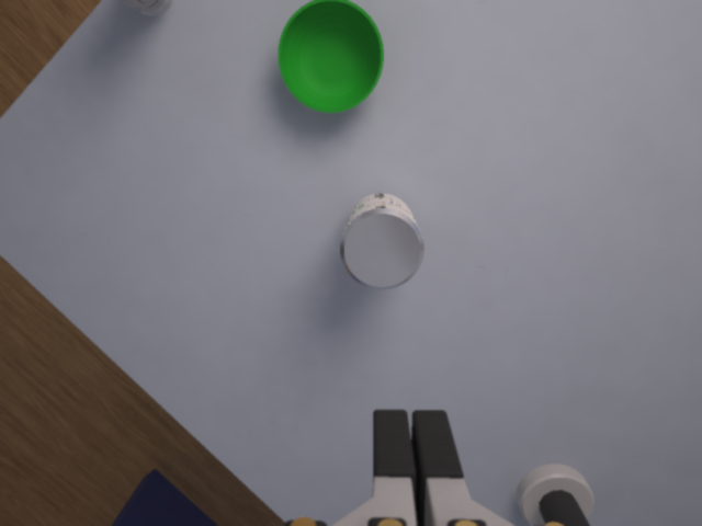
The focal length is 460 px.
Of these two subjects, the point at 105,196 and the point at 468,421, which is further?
the point at 468,421

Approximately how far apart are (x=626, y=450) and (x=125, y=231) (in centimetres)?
65.7

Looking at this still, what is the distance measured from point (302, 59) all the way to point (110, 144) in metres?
0.227

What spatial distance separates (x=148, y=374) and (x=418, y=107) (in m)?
0.449

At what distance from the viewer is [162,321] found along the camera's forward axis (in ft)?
1.795

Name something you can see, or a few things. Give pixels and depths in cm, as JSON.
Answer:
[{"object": "bowl", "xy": [330, 55], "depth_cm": 45.4}, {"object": "can", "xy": [381, 242], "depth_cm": 39.5}]

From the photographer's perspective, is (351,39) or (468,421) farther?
(468,421)

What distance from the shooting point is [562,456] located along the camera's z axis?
1.872 feet

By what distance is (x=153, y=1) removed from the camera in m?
0.424

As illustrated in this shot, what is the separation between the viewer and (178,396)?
0.574 meters

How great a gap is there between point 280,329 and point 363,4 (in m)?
0.358

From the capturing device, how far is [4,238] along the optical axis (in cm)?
52.8

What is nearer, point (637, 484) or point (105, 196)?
point (105, 196)

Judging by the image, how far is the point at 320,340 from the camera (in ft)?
1.783

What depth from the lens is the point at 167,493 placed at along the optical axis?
1.434 metres

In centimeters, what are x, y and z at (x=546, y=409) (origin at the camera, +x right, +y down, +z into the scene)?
(23.8, 17.8, 55.4)

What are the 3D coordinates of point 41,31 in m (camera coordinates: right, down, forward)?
(-0.762, -0.571, 1.122)

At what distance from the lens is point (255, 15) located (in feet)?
1.480
